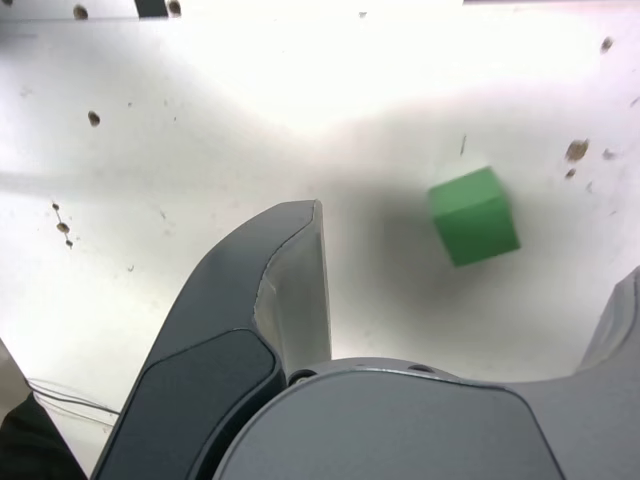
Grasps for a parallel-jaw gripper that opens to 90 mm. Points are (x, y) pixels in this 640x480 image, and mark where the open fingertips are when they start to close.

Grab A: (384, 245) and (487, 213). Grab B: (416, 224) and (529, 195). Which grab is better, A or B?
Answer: B

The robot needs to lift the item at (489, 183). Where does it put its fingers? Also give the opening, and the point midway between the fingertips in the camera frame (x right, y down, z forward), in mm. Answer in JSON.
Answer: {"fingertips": [[423, 225], [521, 191]], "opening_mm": 62, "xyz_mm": [97, -20, 247]}

